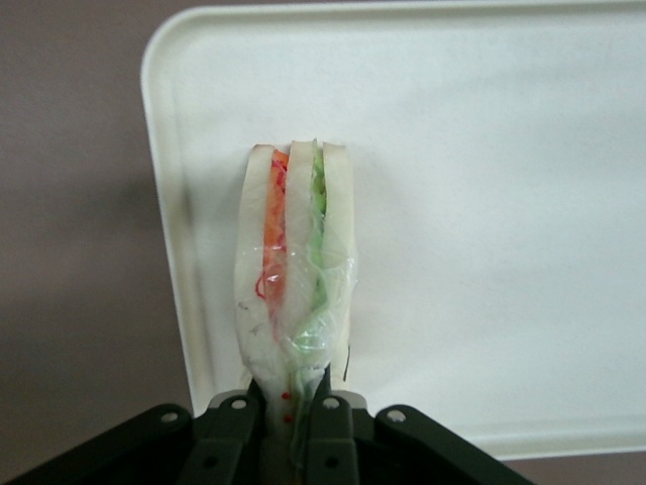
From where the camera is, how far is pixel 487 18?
190 millimetres

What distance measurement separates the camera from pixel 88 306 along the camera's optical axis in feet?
0.73

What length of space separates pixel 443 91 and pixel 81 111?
0.596 ft

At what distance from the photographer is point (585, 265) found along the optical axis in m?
0.23

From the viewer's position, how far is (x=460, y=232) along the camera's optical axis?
0.22m

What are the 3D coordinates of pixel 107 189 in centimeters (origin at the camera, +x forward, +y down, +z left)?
(20.4, -3.1, 11.4)

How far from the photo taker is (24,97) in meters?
0.19

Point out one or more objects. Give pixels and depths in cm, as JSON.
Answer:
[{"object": "sandwich", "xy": [295, 272], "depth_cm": 13.3}, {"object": "tray", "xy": [485, 201], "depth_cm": 21.6}]

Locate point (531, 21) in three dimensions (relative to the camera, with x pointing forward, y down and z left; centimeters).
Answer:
(19.1, -11.1, -10.1)

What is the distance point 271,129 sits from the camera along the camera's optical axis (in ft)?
0.65

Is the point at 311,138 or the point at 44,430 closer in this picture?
the point at 311,138

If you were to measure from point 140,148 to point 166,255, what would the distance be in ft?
0.19

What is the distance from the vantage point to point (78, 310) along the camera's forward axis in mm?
222

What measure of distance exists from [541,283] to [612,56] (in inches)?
4.89

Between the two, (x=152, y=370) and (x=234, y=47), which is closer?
(x=234, y=47)

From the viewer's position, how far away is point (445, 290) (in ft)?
0.75

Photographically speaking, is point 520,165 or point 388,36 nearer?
point 388,36

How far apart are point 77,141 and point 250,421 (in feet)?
0.56
